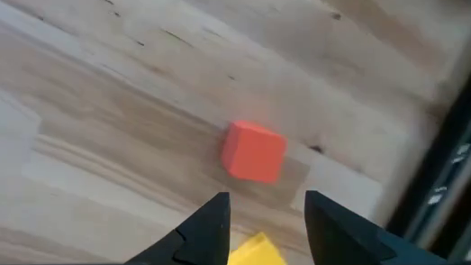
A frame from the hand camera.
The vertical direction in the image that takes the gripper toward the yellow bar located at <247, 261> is down.
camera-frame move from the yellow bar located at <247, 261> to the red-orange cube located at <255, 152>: 0.4 cm right, 7.6 cm up and 3.3 cm back
